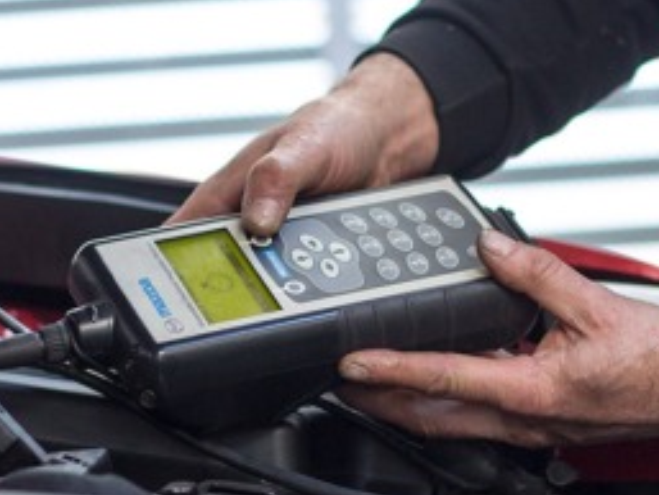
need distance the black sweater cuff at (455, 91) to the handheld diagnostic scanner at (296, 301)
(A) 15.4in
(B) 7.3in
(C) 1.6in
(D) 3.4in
(A)
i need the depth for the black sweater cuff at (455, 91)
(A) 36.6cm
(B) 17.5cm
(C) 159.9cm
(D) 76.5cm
(C)
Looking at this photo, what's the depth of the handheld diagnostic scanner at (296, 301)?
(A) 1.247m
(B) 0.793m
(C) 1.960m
(A)
